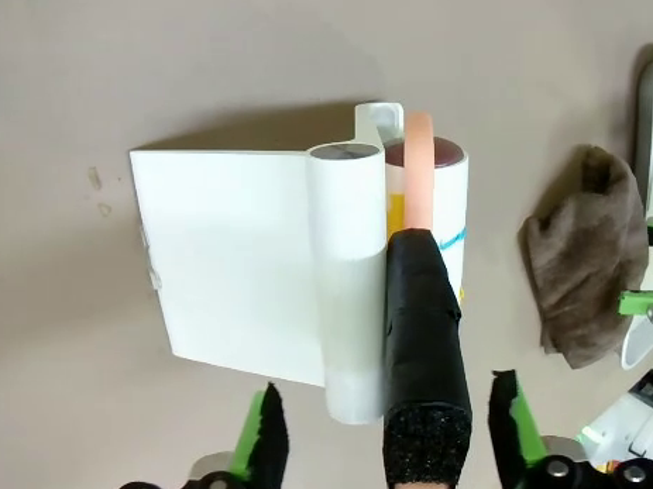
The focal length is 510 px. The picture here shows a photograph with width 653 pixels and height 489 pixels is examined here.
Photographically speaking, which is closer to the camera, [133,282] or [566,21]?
[133,282]

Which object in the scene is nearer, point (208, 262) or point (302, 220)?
point (302, 220)

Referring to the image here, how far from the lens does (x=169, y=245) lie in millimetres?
214

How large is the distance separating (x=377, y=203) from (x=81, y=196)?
0.13 metres

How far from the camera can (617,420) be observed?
2.462ft

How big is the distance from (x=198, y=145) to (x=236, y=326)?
0.268 ft

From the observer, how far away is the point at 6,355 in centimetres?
20.0

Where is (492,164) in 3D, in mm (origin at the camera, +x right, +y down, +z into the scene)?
(110, -53, 324)

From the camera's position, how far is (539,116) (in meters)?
0.34

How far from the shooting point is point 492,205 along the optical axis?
33.7 centimetres

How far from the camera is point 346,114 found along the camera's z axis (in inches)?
10.07

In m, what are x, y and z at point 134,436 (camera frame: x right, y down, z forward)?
(-0.103, 0.102, 0.247)

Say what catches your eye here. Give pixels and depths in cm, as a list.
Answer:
- white stand (230, 255): 20.3 cm
- black foam handle (426, 347): 12.4 cm

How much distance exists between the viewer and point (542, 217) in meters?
0.37

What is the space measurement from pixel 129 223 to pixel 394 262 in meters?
0.12

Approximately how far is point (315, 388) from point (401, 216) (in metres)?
0.16

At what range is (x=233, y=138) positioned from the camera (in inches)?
9.02

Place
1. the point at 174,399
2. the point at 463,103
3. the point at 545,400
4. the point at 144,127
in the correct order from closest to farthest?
1. the point at 144,127
2. the point at 174,399
3. the point at 463,103
4. the point at 545,400
